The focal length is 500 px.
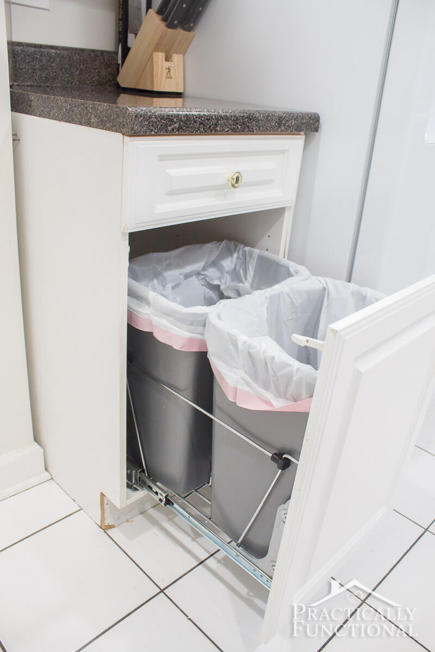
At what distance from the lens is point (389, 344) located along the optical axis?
0.77m

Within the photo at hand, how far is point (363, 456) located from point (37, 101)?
912mm

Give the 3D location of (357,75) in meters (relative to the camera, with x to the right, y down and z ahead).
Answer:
(0.31, -0.55, 1.08)

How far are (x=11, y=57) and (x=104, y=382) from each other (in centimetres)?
87

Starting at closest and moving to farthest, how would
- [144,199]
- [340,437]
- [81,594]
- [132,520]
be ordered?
[340,437], [144,199], [81,594], [132,520]

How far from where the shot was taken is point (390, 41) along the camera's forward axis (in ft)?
3.38

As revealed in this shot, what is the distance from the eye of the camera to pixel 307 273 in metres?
1.15

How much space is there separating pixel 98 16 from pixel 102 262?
87 centimetres

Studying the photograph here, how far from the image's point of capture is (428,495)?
1.43 m

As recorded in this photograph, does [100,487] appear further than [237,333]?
Yes

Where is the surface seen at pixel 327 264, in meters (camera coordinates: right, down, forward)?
(0.28, -0.16, 1.26)

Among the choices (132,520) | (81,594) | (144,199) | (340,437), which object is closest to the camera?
(340,437)

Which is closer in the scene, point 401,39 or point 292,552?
point 292,552

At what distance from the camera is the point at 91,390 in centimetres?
111

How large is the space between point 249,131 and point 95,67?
2.20 feet

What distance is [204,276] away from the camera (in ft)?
4.09

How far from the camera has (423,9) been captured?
0.98 m

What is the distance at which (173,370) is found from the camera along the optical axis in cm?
102

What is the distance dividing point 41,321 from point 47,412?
26cm

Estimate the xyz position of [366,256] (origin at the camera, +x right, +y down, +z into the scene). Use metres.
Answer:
(0.36, -0.17, 1.21)

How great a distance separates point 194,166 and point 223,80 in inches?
19.9

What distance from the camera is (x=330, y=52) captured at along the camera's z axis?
1109mm

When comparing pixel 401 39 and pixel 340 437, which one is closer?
pixel 340 437
